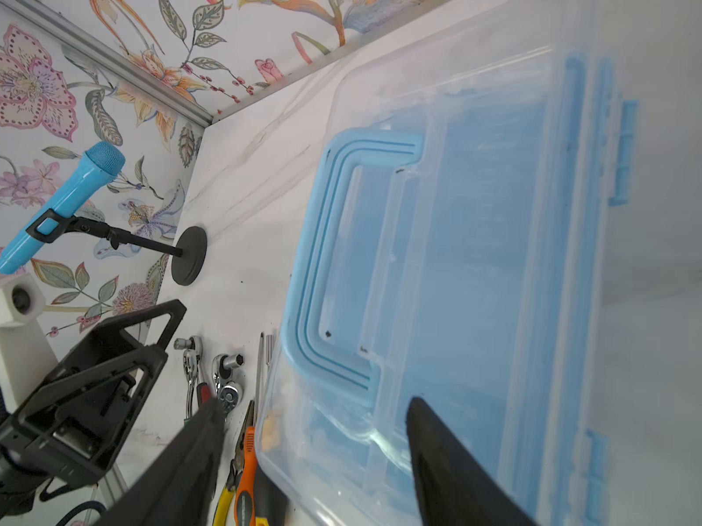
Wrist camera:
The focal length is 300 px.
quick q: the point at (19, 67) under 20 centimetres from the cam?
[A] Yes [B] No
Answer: B
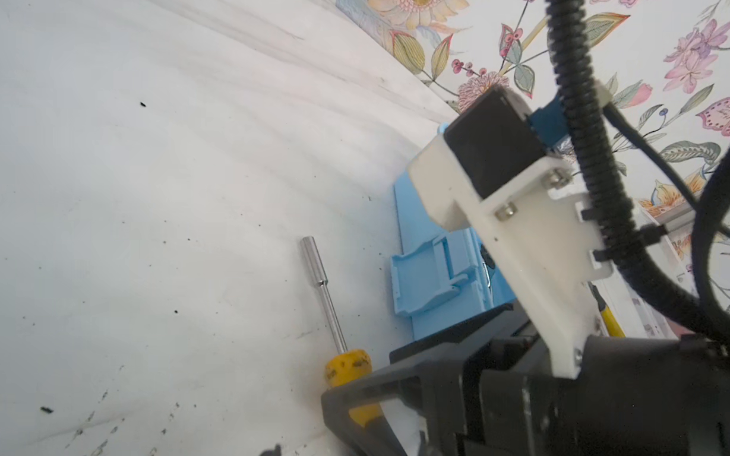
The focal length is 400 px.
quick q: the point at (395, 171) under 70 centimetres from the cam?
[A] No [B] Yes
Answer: B
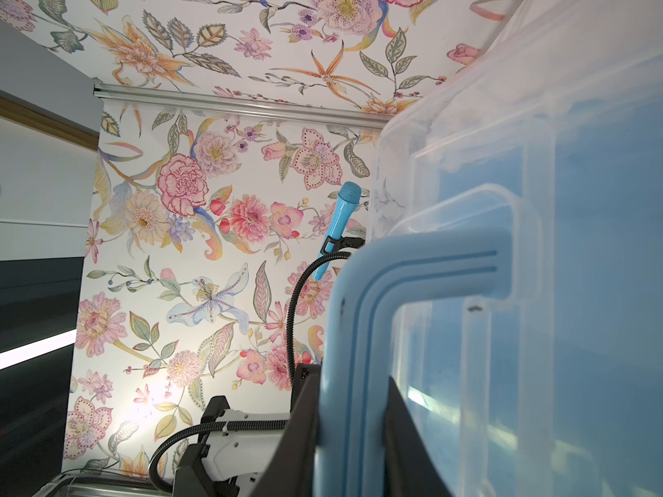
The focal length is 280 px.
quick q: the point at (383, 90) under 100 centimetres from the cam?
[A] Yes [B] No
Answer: A
